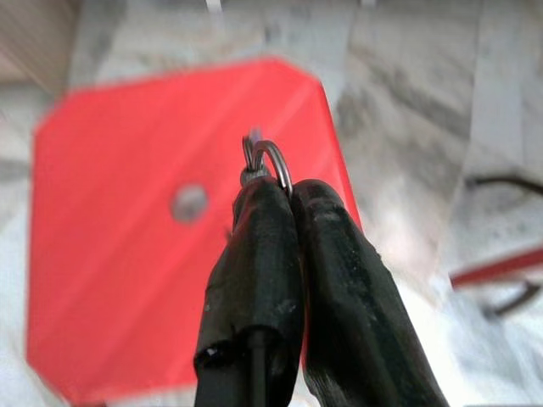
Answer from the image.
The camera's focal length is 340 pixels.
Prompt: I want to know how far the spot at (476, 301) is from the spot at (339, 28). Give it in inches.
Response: 28.3 in

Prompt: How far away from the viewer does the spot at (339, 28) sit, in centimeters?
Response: 88.9 cm

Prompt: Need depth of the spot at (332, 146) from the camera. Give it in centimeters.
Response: 28.7 cm

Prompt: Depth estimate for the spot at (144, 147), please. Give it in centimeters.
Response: 28.4 cm

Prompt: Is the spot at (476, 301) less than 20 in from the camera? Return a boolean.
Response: false

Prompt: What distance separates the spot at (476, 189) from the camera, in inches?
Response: 29.8 in

